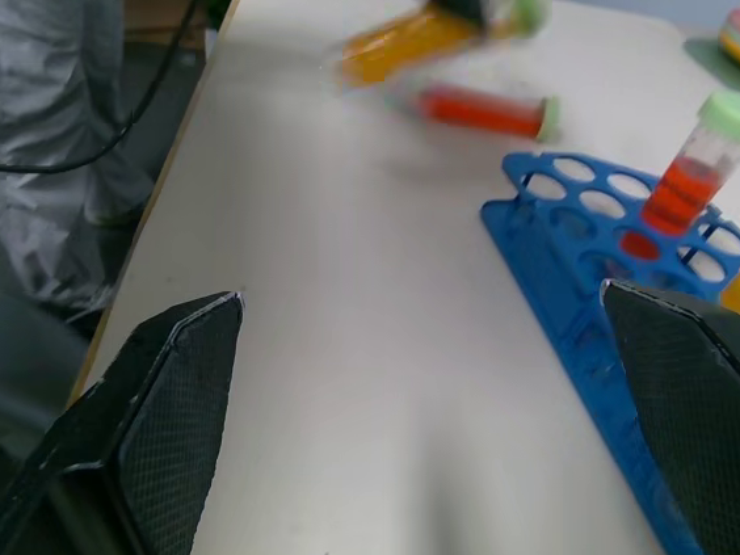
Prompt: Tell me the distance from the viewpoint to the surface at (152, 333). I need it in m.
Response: The depth is 0.073 meters.

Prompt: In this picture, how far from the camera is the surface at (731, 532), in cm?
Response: Estimated at 6.6 centimeters.

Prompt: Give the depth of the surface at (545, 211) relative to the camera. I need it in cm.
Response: The surface at (545, 211) sits about 28.2 centimeters away.

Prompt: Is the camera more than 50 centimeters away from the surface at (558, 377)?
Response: no

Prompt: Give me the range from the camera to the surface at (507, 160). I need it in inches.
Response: The camera is 12.5 inches from the surface at (507, 160).

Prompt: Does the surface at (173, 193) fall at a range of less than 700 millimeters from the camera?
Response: yes

